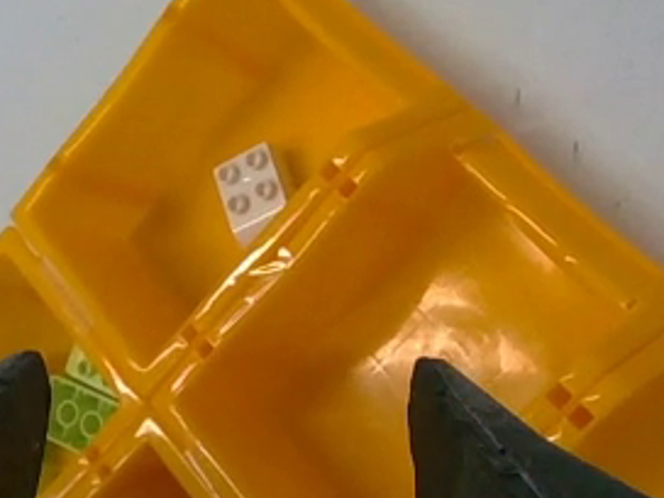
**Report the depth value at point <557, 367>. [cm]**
40.6 cm

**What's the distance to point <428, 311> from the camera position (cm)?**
43.2 cm

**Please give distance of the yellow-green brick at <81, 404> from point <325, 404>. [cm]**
12.7 cm

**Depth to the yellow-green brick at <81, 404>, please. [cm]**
47.7 cm

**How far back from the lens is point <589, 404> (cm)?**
32.6 cm

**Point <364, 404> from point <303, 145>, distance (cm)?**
12.9 cm

